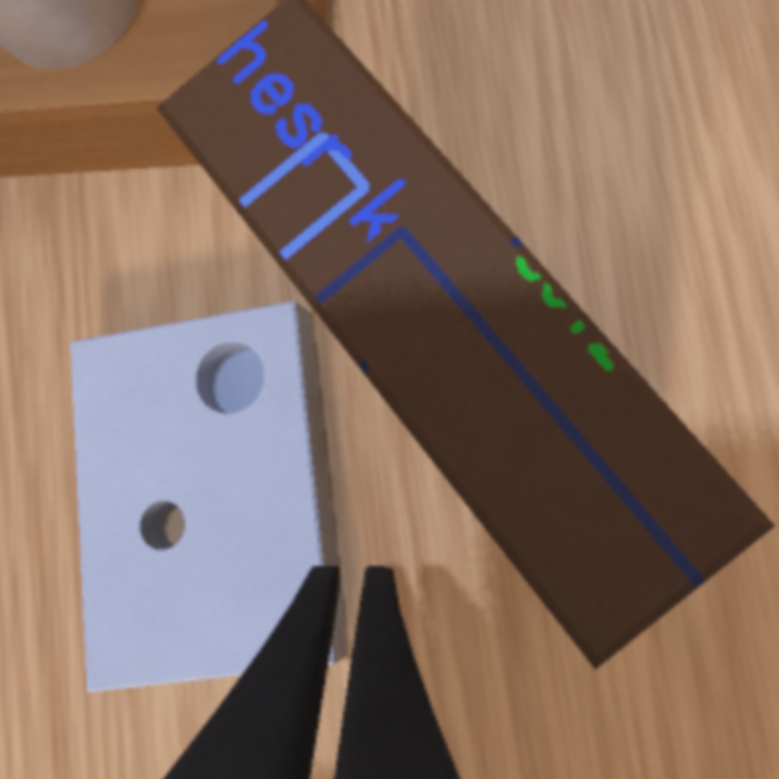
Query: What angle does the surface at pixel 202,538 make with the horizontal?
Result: About 0 deg.
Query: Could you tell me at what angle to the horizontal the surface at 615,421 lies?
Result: About 0 deg.
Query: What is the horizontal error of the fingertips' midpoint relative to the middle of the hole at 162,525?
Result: About 40 mm.
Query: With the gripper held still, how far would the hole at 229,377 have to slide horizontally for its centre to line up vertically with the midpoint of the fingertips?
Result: About 43 mm.
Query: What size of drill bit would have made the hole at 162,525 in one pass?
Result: About 9 mm.
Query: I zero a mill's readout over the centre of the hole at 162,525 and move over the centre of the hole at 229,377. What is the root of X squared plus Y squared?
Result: About 28 mm.
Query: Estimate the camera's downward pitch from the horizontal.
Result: About 75 deg.
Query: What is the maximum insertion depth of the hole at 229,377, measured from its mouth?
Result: About 8 mm.
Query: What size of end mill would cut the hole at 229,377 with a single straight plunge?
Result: About 13 mm.
